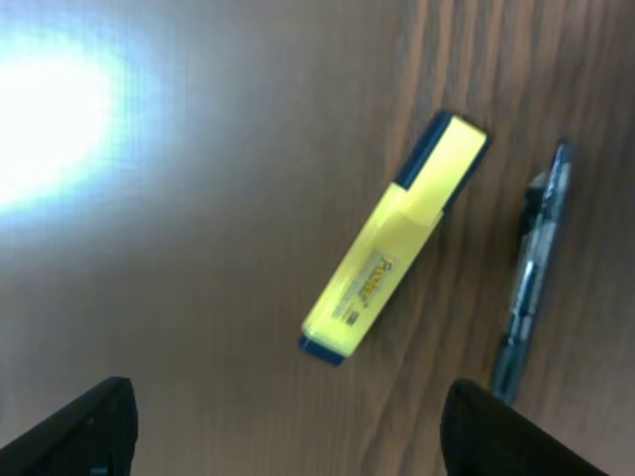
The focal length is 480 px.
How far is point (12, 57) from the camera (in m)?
0.19
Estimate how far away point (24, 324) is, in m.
0.22
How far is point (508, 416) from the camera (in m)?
0.08
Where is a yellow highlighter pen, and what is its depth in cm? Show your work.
Location: (449, 150)
Edge pixels: (315, 353), (467, 124)
Size in the image = √((467 - 315)² + (353 - 124)²) = 275 px
Real size ≈ 11.5 cm
Distance from the camera = focal length · real size / size in the image = 480 · 11.5 / 275 = 20.1 cm
